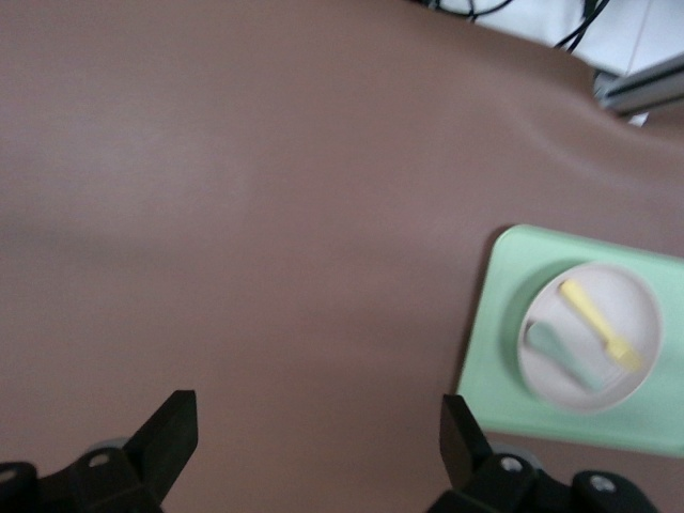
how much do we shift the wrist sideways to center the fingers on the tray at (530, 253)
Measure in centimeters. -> Roughly 24.4 cm right for the tray at (530, 253).
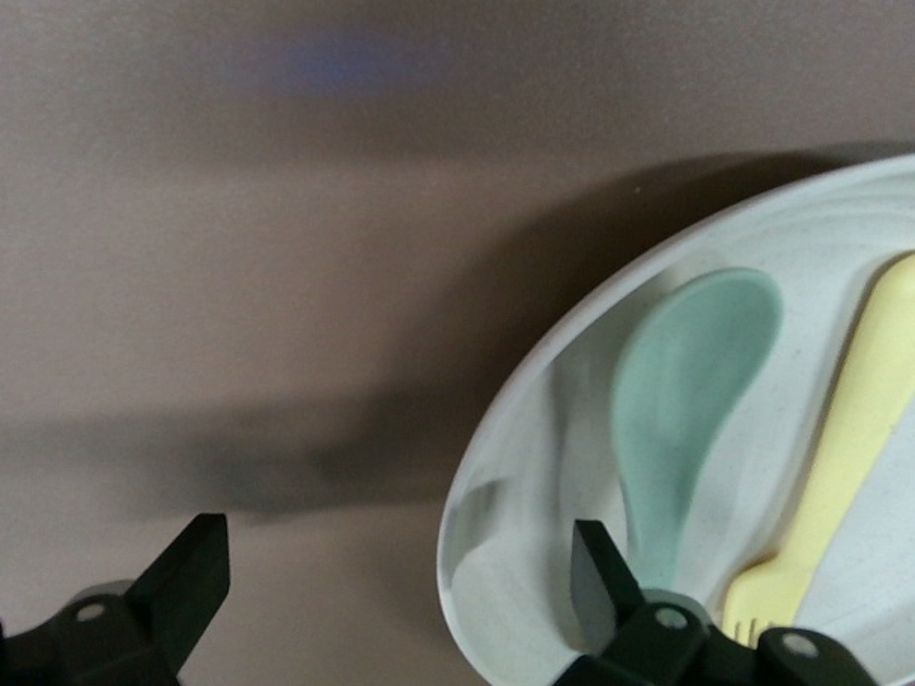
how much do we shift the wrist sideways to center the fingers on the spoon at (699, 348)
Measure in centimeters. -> Roughly 7.3 cm right for the spoon at (699, 348).
